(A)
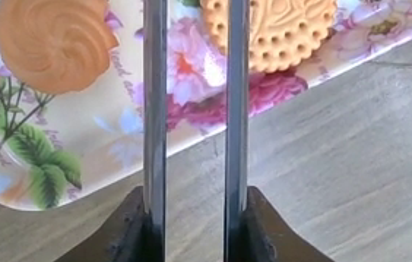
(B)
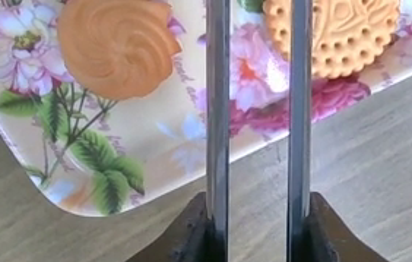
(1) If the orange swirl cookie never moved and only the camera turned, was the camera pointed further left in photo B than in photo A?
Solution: Yes.
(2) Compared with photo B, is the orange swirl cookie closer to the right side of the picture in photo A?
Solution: No.
